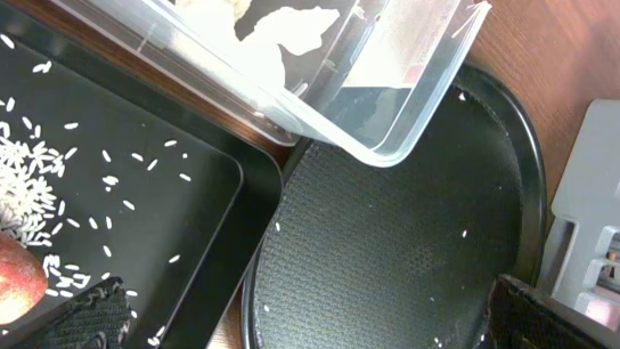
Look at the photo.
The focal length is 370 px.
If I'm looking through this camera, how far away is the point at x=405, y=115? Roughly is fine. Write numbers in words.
One hundred ninety-one millimetres

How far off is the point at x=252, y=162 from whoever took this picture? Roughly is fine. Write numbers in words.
Two hundred thirty-two millimetres

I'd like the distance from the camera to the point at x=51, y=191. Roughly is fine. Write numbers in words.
One hundred ninety-three millimetres

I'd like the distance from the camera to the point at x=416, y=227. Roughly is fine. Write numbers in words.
Three hundred thirty-nine millimetres

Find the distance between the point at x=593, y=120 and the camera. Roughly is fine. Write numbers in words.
Four hundred sixty-nine millimetres

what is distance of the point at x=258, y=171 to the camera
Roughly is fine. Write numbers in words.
Two hundred thirty-two millimetres

